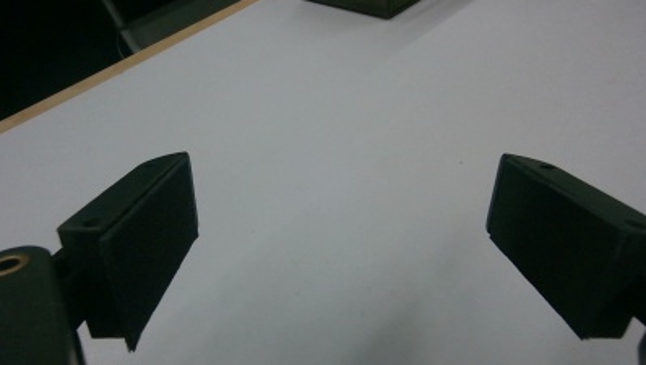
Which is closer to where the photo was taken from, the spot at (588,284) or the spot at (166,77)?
The spot at (588,284)
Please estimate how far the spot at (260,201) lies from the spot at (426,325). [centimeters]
10.6cm
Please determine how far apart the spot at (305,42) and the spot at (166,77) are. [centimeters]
13.9cm
